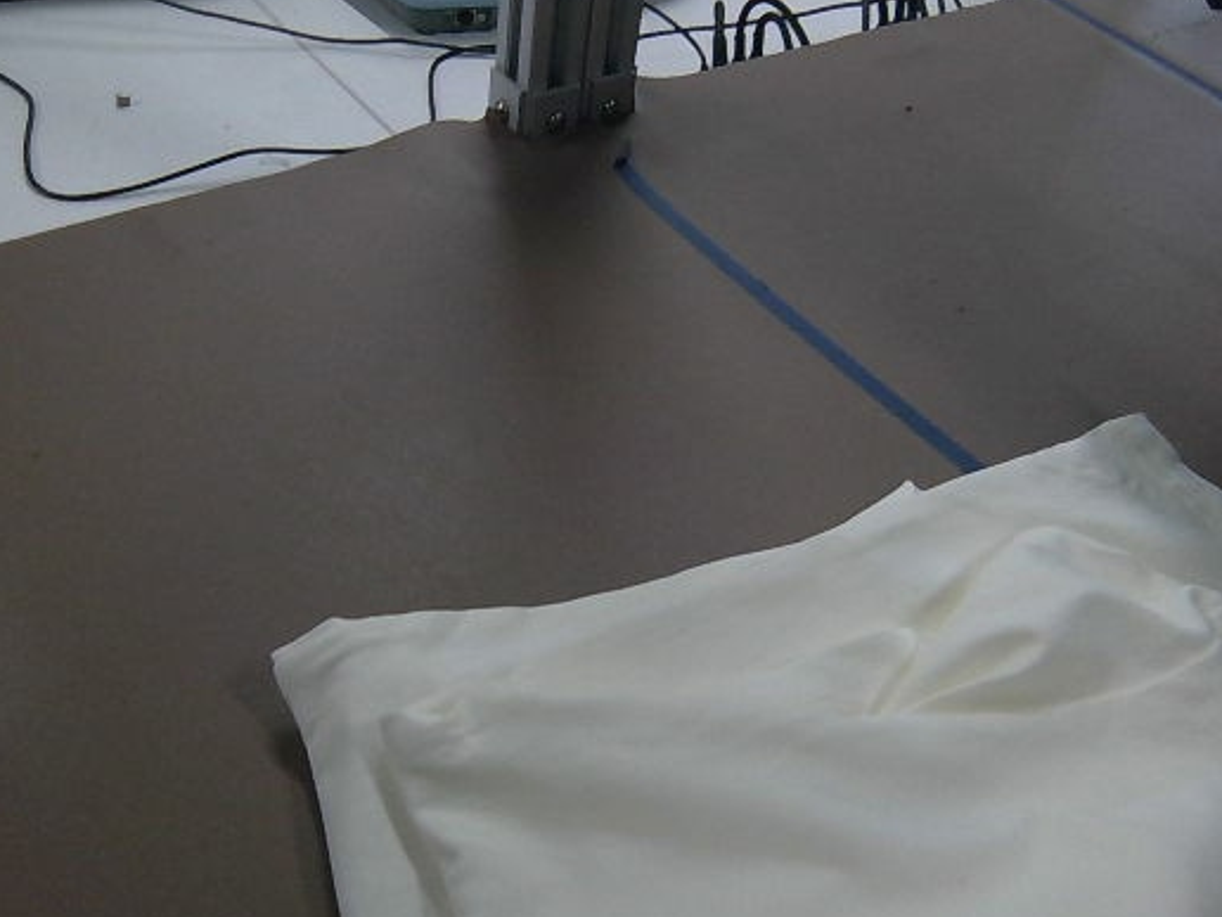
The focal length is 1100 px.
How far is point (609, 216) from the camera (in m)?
0.491
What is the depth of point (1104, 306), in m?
0.497
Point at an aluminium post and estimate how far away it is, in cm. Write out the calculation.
Position in the image: (567, 43)
Opposite edges: (497, 35), (636, 47)
Size in pixels = √((636 − 497)² + (47 − 35)²) = 140 px
Physical size ≈ 6.6 cm
Distance = focal length × physical size ÷ size in pixels = 1100 × 6.6 ÷ 140 = 51.9 cm
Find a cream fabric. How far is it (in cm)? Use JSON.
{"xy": [872, 847], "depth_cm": 29.4}
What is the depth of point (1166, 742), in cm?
31.8
